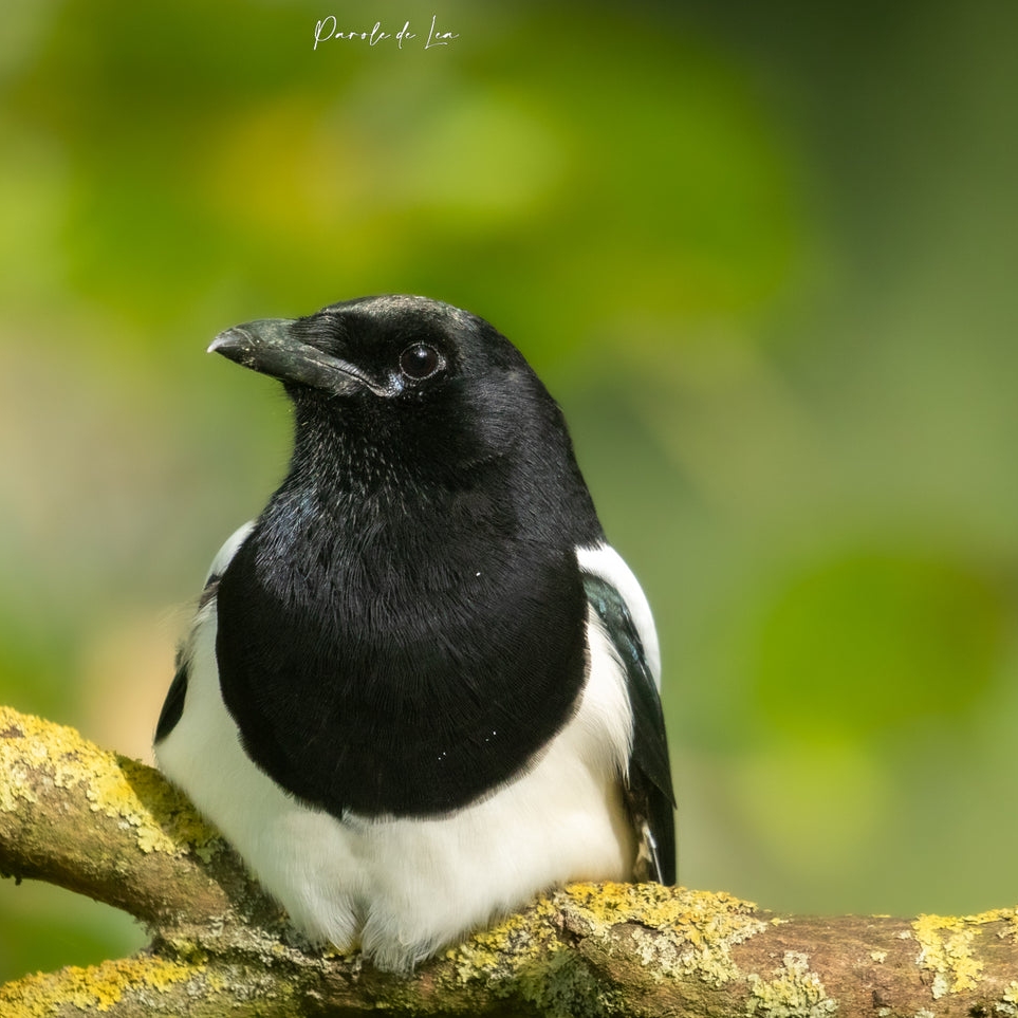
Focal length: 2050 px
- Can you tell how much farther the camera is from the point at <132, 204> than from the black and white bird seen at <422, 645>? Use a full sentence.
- Relative to the black and white bird seen at <422, 645>, the point at <132, 204> is further back by 6 inches.
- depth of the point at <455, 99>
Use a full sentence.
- Relative to the camera, the point at <455, 99> sits at a depth of 26 inches.
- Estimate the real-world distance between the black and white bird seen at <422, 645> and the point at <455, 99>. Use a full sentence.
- The estimated distance from the point at <455, 99> to the black and white bird seen at <422, 645> is 9 inches.
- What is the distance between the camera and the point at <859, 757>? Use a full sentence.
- Seen from the camera, the point at <859, 757> lies at a depth of 27 inches.
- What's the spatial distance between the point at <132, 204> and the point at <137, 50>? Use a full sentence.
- The distance separating the point at <132, 204> and the point at <137, 50> is roughly 2 inches.
